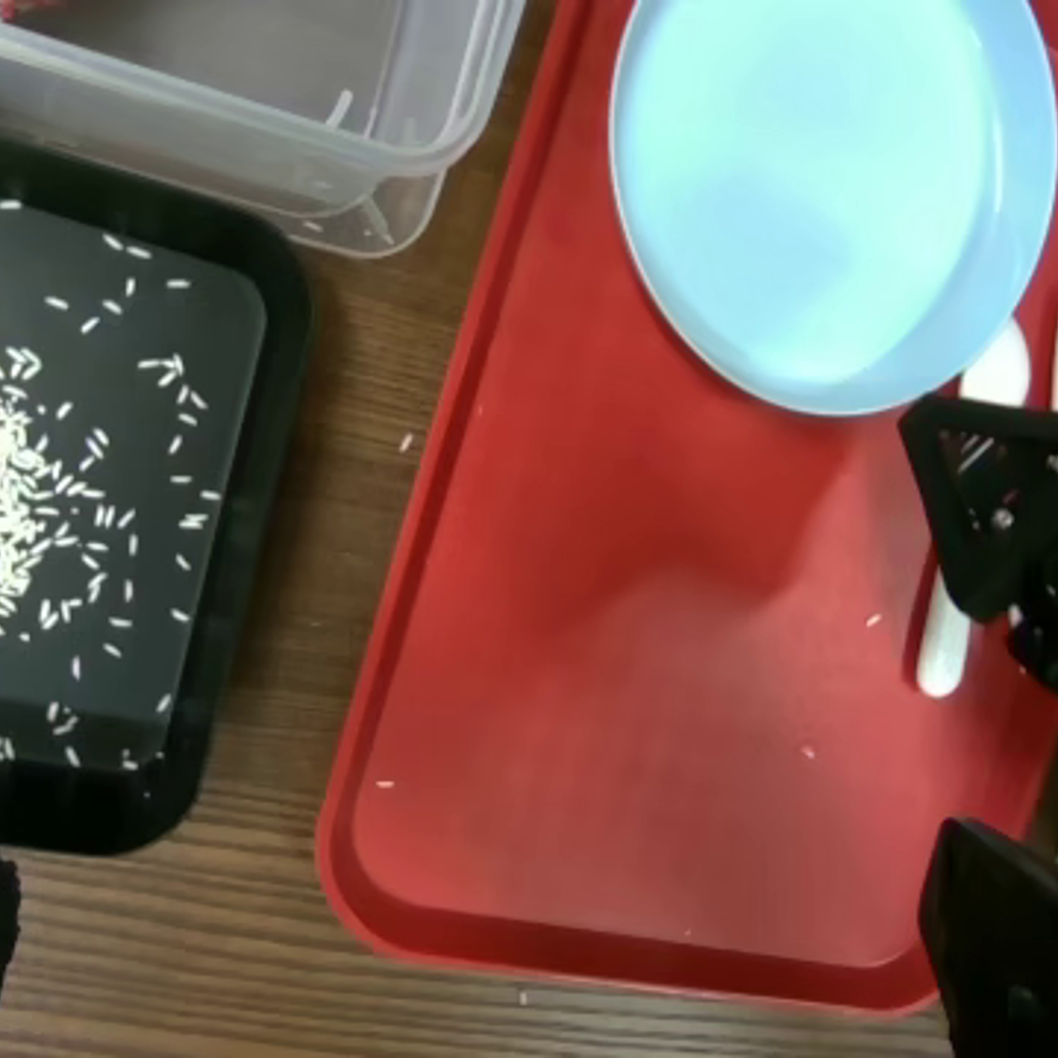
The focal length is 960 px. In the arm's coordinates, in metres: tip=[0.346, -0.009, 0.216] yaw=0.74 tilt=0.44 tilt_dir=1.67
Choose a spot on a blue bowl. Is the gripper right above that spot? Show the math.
Blue bowl: pixel (836, 136)
Where the gripper would land: (275, 563)
Error right in the image ≈ 0.203 m
Error up in the image ≈ 0.152 m
Image right, in the arm's axes = (cos(yaw), sin(yaw)) = (cos(0.74), sin(0.74)) = (0.738, 0.674)
Image up, in the arm's axes = (-sin(yaw), cos(yaw)) = (-0.674, 0.738)
Move = error right · image right + error up · image up = 0.203 · (0.738, 0.674) + 0.152 · (-0.674, 0.738) = (0.047, 0.249) m
Target = tip + move = (0.346, -0.009) + (0.047, 0.249) = (0.393, 0.240) m
Distance to move = √(0.047² + 0.249²) = 0.253 m
Lined up (within 0.02 m)? 0.253 ≥ 0.02, so no
